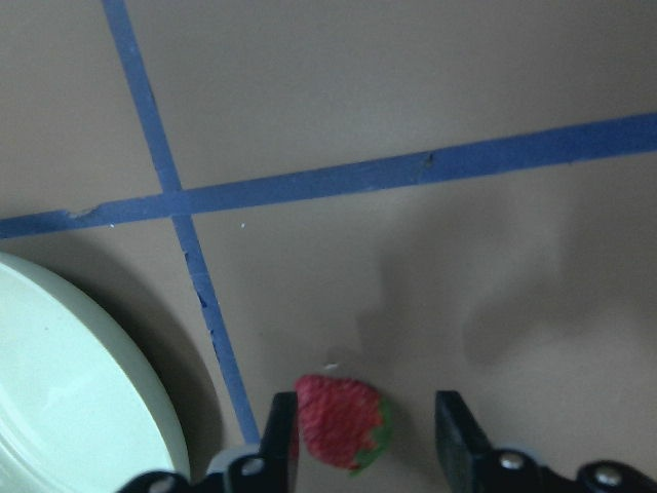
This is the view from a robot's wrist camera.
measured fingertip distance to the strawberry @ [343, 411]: 1.6 cm
